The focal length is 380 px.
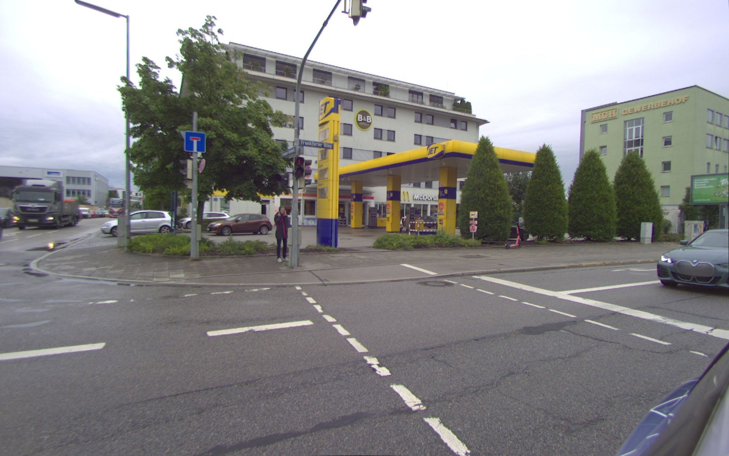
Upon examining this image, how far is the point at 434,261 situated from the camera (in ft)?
41.8

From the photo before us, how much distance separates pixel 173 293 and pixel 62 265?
5977 mm

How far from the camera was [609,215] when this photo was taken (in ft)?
76.9

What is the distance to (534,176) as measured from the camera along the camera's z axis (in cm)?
2223

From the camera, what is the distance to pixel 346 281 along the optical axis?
9.34 meters

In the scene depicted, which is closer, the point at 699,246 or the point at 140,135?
the point at 699,246

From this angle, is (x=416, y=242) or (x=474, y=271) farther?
(x=416, y=242)

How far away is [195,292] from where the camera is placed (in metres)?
7.85

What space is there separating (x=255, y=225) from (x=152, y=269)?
15.9m

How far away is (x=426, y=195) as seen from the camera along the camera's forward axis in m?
49.9

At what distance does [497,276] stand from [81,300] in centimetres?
954

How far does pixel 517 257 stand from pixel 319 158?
8.84 metres

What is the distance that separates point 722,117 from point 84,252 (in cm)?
7314

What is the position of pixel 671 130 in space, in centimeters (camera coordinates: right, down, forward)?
(4294, -1227, 5191)

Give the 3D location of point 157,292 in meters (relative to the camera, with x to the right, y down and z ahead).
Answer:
(-4.12, 1.35, 7.68)

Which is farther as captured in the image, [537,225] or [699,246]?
[537,225]

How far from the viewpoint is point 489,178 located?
61.7 ft

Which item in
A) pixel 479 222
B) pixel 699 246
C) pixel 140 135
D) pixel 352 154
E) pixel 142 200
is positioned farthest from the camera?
pixel 352 154

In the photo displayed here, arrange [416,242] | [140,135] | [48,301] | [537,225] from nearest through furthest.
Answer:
[48,301] → [140,135] → [416,242] → [537,225]

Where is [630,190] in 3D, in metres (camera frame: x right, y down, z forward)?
(18.83, -2.24, 26.19)

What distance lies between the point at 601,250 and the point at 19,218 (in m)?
38.1

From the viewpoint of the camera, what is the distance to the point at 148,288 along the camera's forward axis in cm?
804

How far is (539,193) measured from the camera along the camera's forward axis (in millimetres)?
21535
